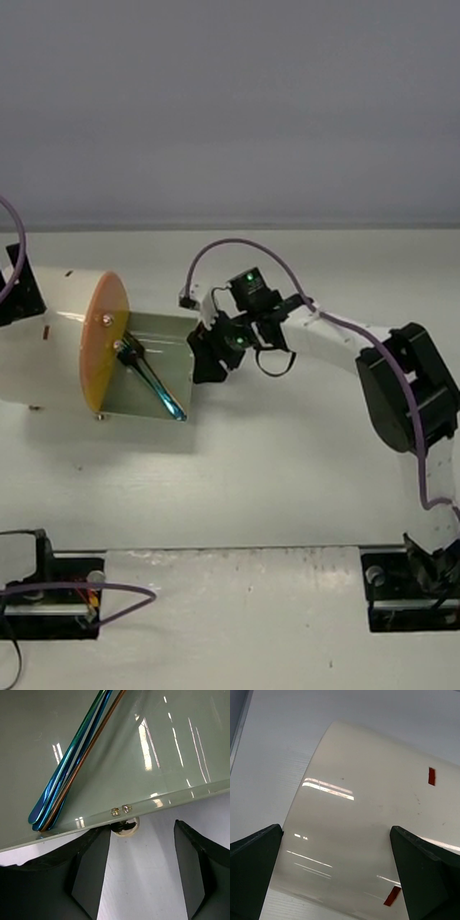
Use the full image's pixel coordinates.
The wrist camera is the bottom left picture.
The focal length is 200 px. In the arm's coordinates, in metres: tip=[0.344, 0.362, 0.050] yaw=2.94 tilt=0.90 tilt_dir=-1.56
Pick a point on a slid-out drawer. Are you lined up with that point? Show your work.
Slid-out drawer: at (225, 735)
Going straight down, the gripper lands at: (153, 819)
Error right in the picture ≈ 0.064 m
Error up in the picture ≈ 0.071 m
Picture right, in the arm's axes = (cos(yaw), sin(yaw)) = (cos(2.94), sin(2.94)) = (-0.980, 0.200)
Picture up, in the arm's axes = (-sin(yaw), cos(yaw)) = (-0.200, -0.980)
Move = error right × picture right + error up × picture up = 0.064 × (-0.980, 0.200) + 0.071 × (-0.200, -0.980) = (-0.077, -0.057) m
New position = tip + move = (0.344, 0.362) + (-0.077, -0.057) = (0.267, 0.305) m
Length of the move = √((-0.077)² + (-0.057)²) = 0.096 m
Lined up (within 0.02 m)? 0.096 ≥ 0.02, so no
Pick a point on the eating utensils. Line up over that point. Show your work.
Eating utensils: at (72, 750)
Going straight down, the gripper lands at: (153, 819)
Error right in the picture ≈ -0.058 m
Error up in the picture ≈ 0.060 m
Picture right, in the arm's axes = (cos(yaw), sin(yaw)) = (cos(2.94), sin(2.94)) = (-0.980, 0.200)
Picture up, in the arm's axes = (-sin(yaw), cos(yaw)) = (-0.200, -0.980)
Move = error right × picture right + error up × picture up = -0.058 × (-0.980, 0.200) + 0.060 × (-0.200, -0.980) = (0.045, -0.070) m
New position = tip + move = (0.344, 0.362) + (0.045, -0.070) = (0.389, 0.292) m
Length of the move = √(0.045² + (-0.070)²) = 0.083 m
Already lined up (within 0.02 m)? 0.083 ≥ 0.02, so no
